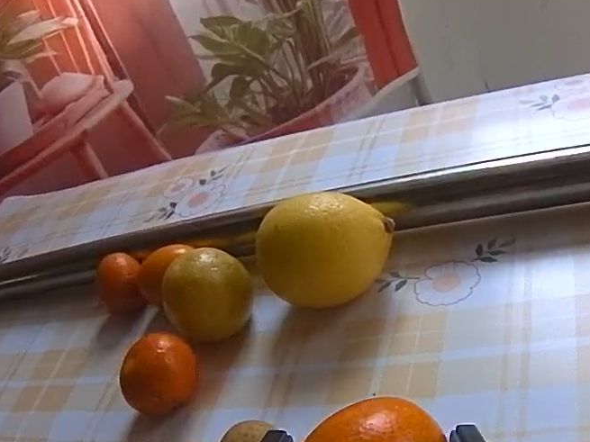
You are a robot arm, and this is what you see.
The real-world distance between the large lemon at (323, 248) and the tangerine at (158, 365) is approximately 9 centimeters.
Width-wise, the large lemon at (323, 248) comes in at 6 centimeters.
